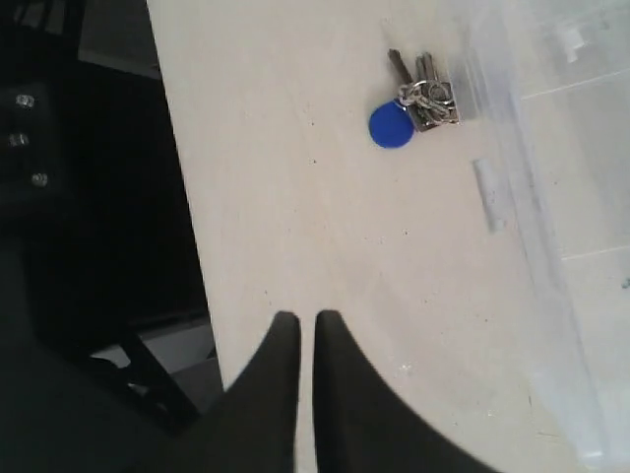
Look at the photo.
> Measured from the camera, is the spot at pixel [212, 244] farther than the spot at pixel [254, 416]?
yep
> Give the depth of the spot at pixel [354, 288] relative to the camera. No need to be exact.
33 cm
> If I drew a straight line from the spot at pixel [428, 237] to the spot at pixel [254, 416], how long would it be? No need to be exact.
28 cm
> At what distance from the camera does the spot at pixel [516, 157] appear? No need to be exact.
34 cm
> How far away from the viewer does the spot at pixel [428, 237] sit? No need to be exact.
34 cm
